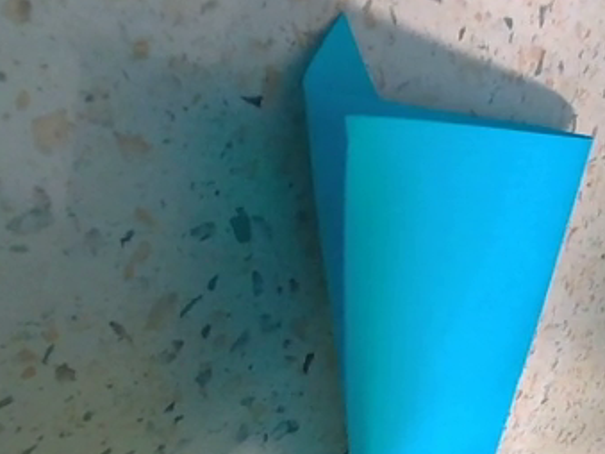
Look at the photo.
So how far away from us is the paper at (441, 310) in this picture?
117 mm
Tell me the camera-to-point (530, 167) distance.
124 mm
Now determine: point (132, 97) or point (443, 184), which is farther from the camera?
Point (443, 184)
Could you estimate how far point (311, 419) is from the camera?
115 mm
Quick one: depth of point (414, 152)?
99 mm
